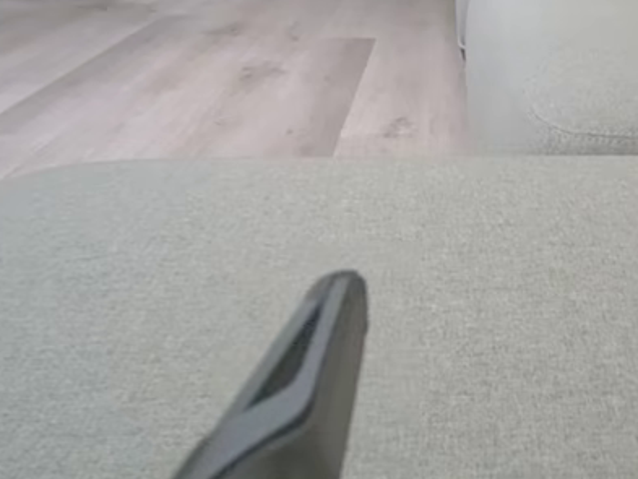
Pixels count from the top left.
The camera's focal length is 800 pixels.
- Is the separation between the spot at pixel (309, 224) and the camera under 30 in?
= yep
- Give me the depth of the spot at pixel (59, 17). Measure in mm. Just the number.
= 2803
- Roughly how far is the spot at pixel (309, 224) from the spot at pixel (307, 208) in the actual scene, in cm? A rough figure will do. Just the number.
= 2
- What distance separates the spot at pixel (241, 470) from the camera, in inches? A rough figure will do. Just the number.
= 3
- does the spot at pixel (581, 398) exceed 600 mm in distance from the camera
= nope
